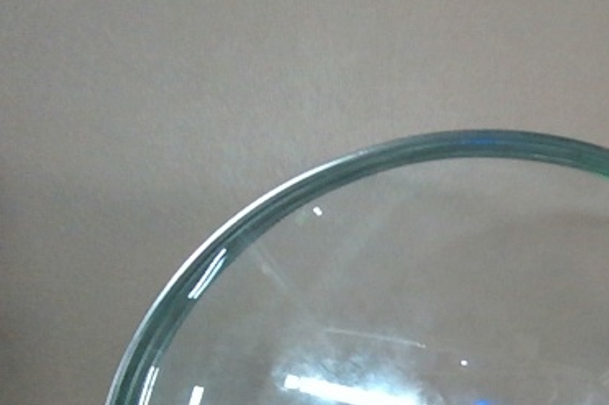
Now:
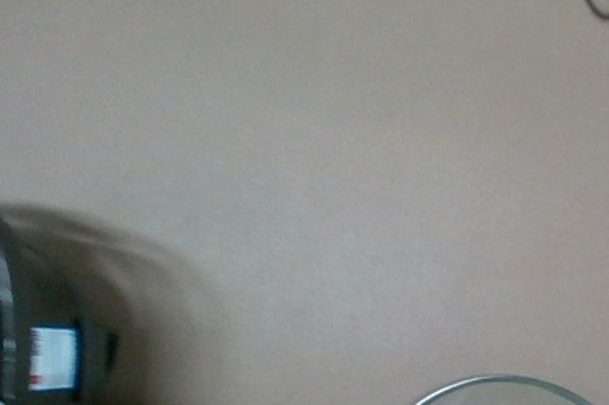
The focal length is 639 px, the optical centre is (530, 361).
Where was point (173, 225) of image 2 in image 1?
out of view
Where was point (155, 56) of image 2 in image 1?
out of view
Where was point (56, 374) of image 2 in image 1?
out of view
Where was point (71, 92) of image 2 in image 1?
out of view
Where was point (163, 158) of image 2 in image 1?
out of view
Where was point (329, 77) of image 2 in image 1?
out of view
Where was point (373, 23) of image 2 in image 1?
out of view
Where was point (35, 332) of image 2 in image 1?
out of view
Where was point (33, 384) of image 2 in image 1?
out of view
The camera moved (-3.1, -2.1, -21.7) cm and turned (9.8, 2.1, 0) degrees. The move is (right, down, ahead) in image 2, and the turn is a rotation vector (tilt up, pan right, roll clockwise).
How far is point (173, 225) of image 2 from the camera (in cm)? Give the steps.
Match in image 1: out of view, so can't triangulate
Estimated depth ≈ 53.7 cm
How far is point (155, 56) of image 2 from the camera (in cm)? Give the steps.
Match in image 1: out of view, so can't triangulate
Estimated depth ≈ 53.5 cm
